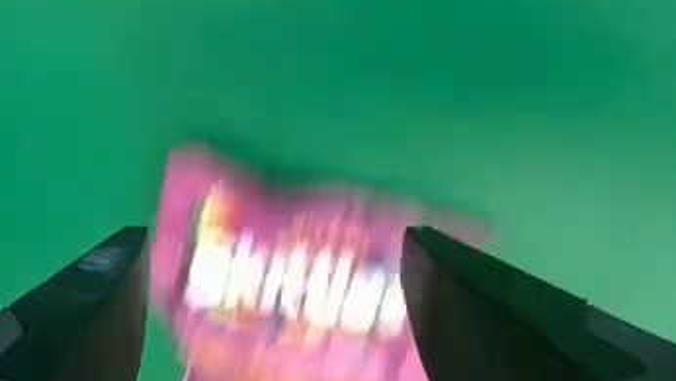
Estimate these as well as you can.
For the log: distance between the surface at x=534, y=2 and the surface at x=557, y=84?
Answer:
0.8 inches
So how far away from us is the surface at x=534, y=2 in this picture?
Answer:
6.0 inches
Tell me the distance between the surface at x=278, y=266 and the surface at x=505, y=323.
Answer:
3.7 inches
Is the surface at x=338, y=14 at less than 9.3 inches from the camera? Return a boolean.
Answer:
true
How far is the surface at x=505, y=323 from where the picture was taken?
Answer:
3.2 inches
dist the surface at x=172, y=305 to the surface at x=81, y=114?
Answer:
2.4 inches
